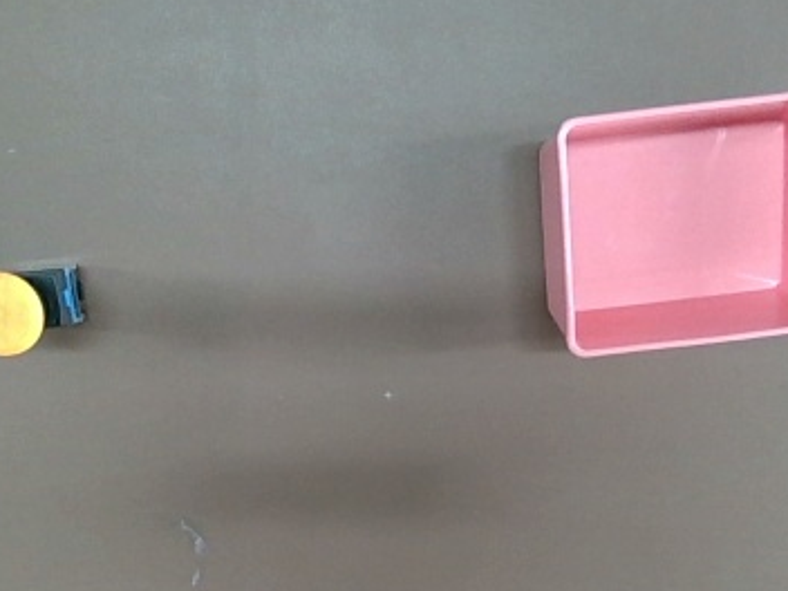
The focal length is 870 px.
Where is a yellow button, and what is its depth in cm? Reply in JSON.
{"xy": [3, 314], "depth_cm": 39.5}
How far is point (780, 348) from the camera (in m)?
0.481
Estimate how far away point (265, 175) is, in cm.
45.2
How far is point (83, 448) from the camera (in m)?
0.492
